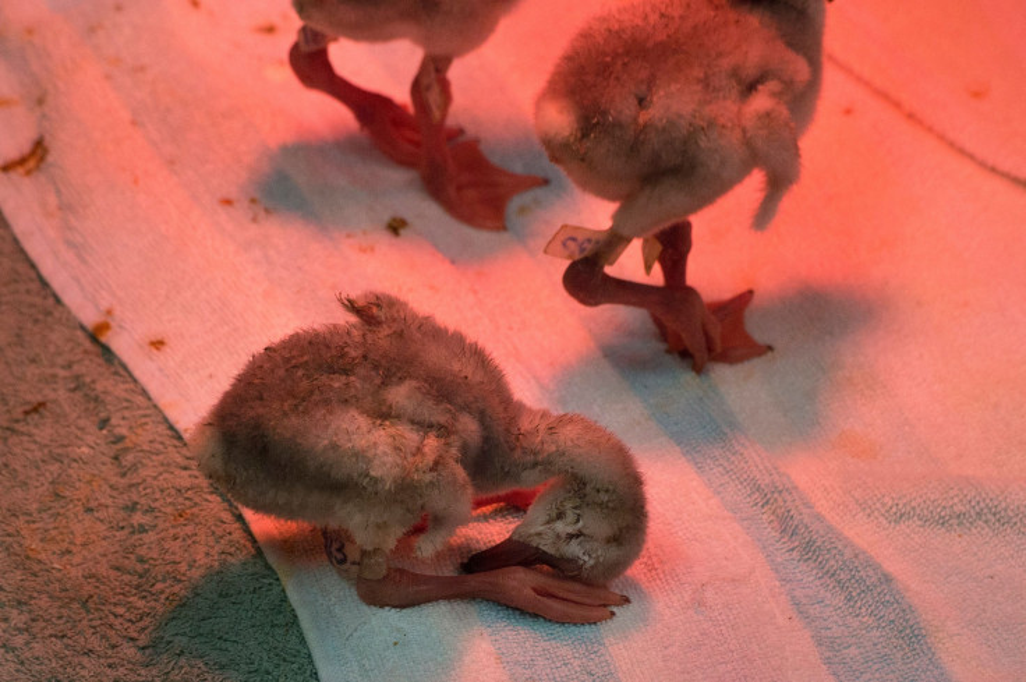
Comparing how far the fluffy chick lying down at x=427, y=456 and the numbered leg tag at x=580, y=243 are from the camera, the farther is the numbered leg tag.
The camera is separated from the surface at x=297, y=430 by 384 millimetres.
The surface at x=13, y=406 has a depth from the camera of 484 millimetres.
From the viewpoint of this photo, the surface at x=499, y=212 is 580 millimetres away.
The distance from the camera to the surface at x=662, y=406 is 511 millimetres.
The estimated distance from the fluffy chick lying down at x=427, y=456 to the numbered leg tag at x=580, y=243 is 112 millimetres.
